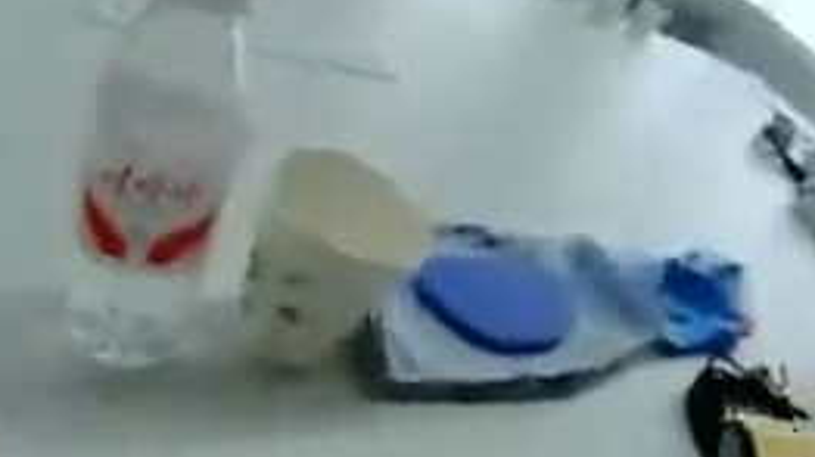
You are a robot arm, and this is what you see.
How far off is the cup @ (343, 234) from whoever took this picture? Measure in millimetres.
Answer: 257 mm.
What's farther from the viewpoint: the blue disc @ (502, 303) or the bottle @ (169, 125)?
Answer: The blue disc.
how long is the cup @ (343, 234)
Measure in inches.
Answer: 3.5 in.
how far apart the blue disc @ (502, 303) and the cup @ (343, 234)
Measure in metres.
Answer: 0.156 m.
